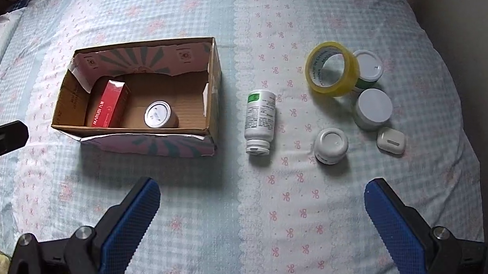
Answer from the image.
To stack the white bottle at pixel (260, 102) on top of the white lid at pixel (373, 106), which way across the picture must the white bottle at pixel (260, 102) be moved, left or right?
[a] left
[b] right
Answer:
b
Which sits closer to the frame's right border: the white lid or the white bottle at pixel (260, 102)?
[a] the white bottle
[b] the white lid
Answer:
b
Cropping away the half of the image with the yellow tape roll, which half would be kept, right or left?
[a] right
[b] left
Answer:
b
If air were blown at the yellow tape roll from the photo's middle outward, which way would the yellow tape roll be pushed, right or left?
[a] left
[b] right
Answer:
b
